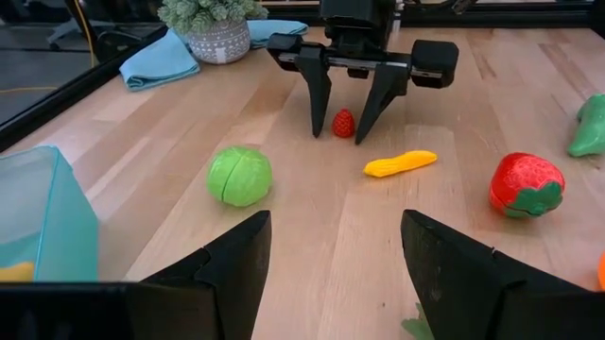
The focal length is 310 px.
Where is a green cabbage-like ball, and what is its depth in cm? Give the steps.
Location: (240, 175)
Endpoints: (210, 166), (270, 186)
Size in pixels = √((270 − 210)² + (186 − 166)²) = 63 px
Actual size ≈ 4.9 cm
Depth = focal length × actual size / size in pixels = 310 × 4.9 / 63 = 24.1 cm
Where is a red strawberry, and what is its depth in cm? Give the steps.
Location: (527, 180)
Endpoints: (527, 154), (527, 216)
Size in pixels = 216 − 154 = 62 px
Actual size ≈ 4.3 cm
Depth = focal length × actual size / size in pixels = 310 × 4.3 / 62 = 21.5 cm
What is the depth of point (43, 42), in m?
3.129
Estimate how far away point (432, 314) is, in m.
0.079
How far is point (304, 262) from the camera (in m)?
0.209
